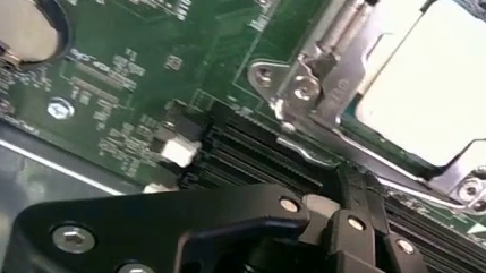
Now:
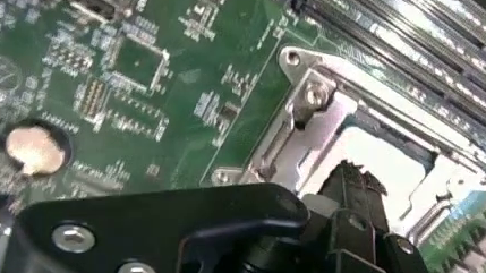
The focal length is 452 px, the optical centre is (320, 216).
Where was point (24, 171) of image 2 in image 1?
[9, 58]
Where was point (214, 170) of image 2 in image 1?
[253, 64]
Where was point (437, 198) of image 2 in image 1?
out of view
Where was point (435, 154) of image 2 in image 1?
out of view
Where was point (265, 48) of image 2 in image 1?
out of view
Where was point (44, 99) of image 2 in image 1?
out of view
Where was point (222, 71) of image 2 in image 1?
out of view
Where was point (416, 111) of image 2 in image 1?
out of view
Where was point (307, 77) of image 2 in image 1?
out of view
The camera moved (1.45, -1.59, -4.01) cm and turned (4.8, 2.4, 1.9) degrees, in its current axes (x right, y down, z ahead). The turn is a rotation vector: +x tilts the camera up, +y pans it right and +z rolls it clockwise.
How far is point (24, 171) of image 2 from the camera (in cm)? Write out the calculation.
Same point in image 1: (9, 58)
Lens distortion: too large to triangulate
Estimated depth ≈ 17.2 cm
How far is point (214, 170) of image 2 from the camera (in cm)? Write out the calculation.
Same point in image 1: (253, 64)
Lens distortion: small
Corrected for the turn = (253, 64) rotated by (-4.8, -2.4, -1.9) degrees = (231, 107)
Shift in y = 107 − 170 = -63 px
Pixels from centre = 107 − 216 = -109 px
Depth = (focal length × move down − pixels from centre × move ahead) ÷ shift = (452 × (-1.59) − (-109) × (-4.01)) ÷ (-63) = (-718.68 − 437.09) ÷ (-63) = -1155.77 ÷ (-63) = 18.3 cm
